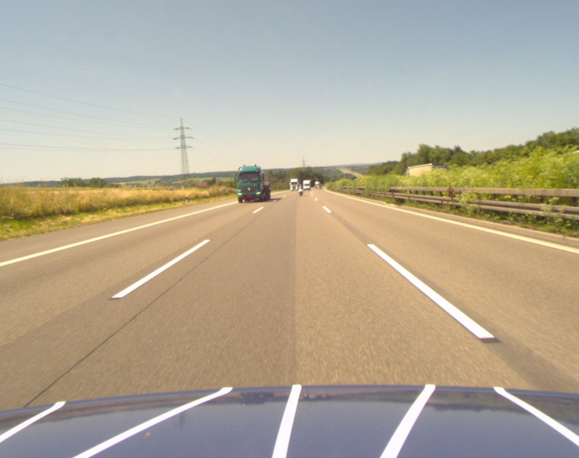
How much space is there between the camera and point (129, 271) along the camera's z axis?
27.5ft

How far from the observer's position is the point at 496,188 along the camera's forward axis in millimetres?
13425

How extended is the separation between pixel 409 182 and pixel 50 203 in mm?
22778

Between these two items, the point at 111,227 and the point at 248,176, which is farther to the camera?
the point at 248,176

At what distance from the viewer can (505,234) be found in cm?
1126

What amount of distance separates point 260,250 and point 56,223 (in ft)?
52.1

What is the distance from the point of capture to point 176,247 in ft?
36.5

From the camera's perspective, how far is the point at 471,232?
12.1 metres

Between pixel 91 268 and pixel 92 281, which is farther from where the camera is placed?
pixel 91 268

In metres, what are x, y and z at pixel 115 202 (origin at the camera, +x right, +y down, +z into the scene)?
(-12.85, -2.09, 29.45)

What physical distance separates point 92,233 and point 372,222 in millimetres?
11478

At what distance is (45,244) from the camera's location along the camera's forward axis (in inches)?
529

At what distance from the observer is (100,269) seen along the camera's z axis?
869 centimetres

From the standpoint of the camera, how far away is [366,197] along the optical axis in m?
36.0

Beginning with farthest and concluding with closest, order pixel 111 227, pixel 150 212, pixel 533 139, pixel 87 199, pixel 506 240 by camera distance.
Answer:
1. pixel 533 139
2. pixel 150 212
3. pixel 87 199
4. pixel 111 227
5. pixel 506 240

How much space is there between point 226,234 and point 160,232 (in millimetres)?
3311

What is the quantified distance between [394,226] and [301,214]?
291 inches

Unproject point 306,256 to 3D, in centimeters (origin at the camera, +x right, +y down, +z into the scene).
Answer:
(42, 60, 932)

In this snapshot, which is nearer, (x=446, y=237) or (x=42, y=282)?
(x=42, y=282)

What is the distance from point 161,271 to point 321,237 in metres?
5.61

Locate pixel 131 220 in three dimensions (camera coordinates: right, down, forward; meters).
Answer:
(-8.83, -0.57, 22.30)

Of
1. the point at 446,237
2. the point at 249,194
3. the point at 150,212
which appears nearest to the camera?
the point at 446,237

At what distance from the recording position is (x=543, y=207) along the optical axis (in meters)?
11.1
